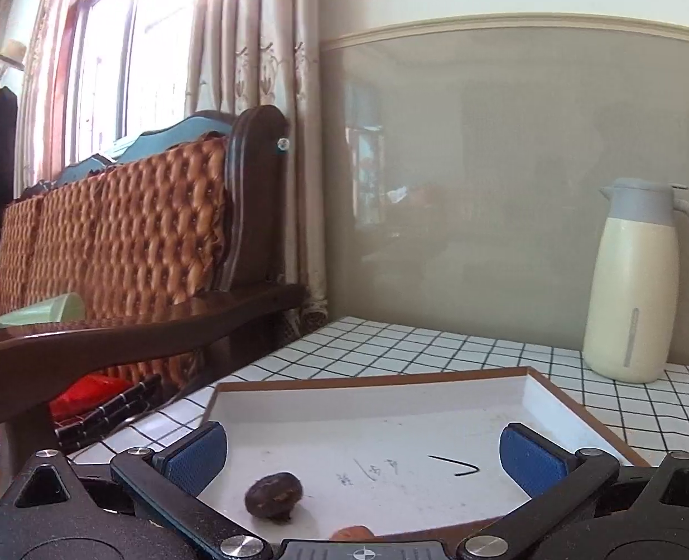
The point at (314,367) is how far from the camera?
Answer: Around 544 millimetres
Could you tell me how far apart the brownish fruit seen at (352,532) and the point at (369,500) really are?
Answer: Around 59 millimetres
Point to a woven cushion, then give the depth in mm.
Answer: (113,241), 850 millimetres
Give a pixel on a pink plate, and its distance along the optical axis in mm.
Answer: I can't find the pink plate in this picture.
